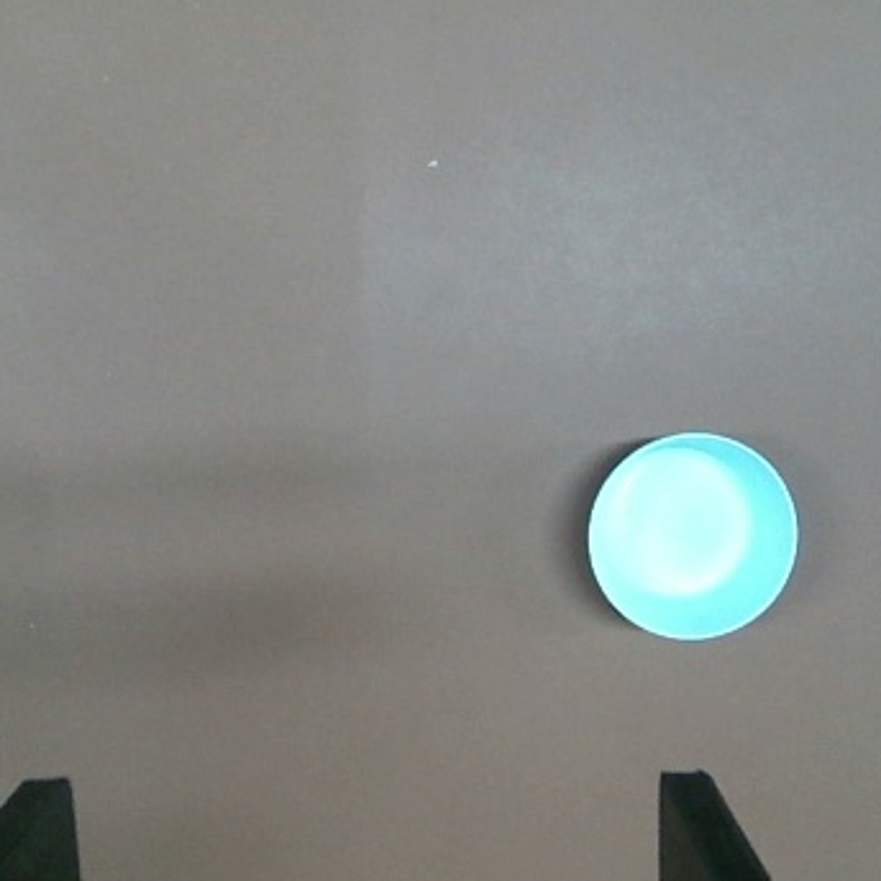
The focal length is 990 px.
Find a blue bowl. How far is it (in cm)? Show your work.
Location: (692, 528)
Edges: (590, 536), (797, 536)
Apparent size = 797 - 590 = 207 px
Real size ~ 11.9 cm
Depth = focal length * real size / apparent size = 990 * 11.9 / 207 = 56.9 cm
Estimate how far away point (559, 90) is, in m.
0.584
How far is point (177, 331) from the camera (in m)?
0.599
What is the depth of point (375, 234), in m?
0.593
